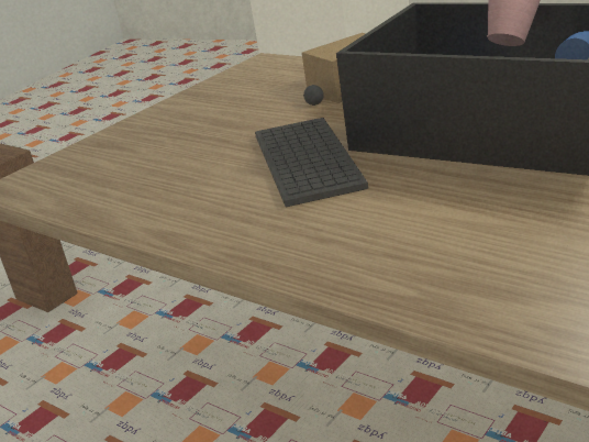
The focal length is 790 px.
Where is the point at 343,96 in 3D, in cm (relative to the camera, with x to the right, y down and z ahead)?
(8.0, -20.4, 128.9)

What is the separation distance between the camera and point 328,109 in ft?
5.004

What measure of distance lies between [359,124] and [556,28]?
0.387 meters

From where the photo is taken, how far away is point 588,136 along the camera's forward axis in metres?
1.102

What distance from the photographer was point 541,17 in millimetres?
1346

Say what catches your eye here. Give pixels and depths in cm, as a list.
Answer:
- ball (313, 95): 153.0 cm
- cup (511, 13): 128.0 cm
- keyboard (309, 162): 127.7 cm

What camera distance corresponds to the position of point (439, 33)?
4.794ft

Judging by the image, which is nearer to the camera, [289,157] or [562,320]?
[562,320]

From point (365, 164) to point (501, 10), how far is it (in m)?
0.341

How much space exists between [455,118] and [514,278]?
1.152 feet

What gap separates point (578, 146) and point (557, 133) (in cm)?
3.5

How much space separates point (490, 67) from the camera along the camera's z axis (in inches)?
44.50

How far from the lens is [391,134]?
1.275m

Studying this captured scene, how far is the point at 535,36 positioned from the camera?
1.367 meters

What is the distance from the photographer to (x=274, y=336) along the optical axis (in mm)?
2037

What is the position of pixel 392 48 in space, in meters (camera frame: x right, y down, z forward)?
(0.176, -0.307, 1.403)
